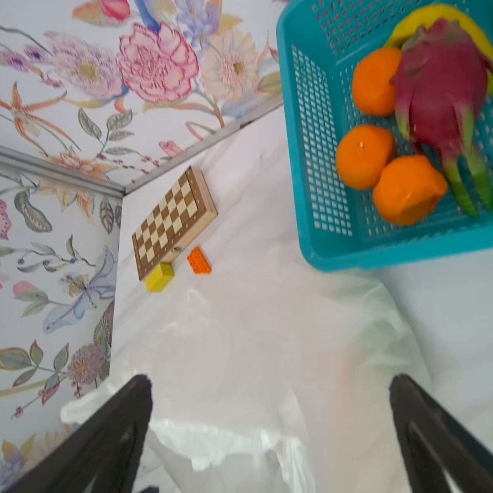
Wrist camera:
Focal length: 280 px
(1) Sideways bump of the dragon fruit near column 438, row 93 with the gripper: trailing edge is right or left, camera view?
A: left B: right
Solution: A
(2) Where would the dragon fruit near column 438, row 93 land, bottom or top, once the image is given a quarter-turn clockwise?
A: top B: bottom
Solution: B
